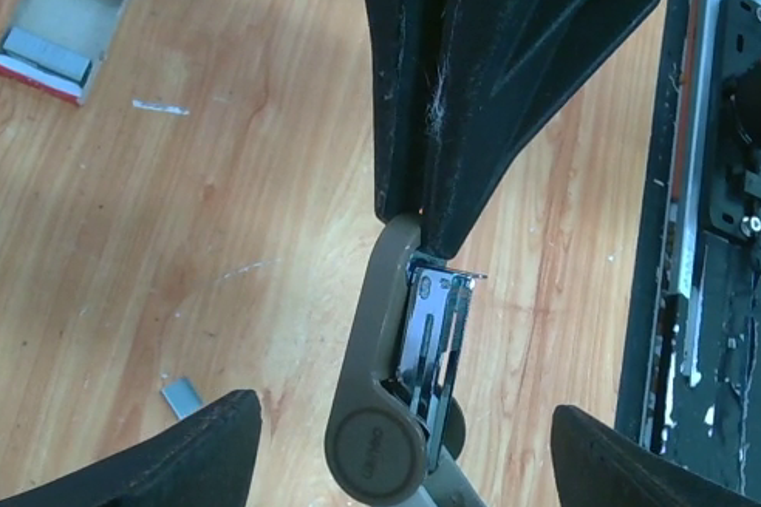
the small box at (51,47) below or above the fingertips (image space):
above
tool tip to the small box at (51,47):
255 mm
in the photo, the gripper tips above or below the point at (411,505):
above
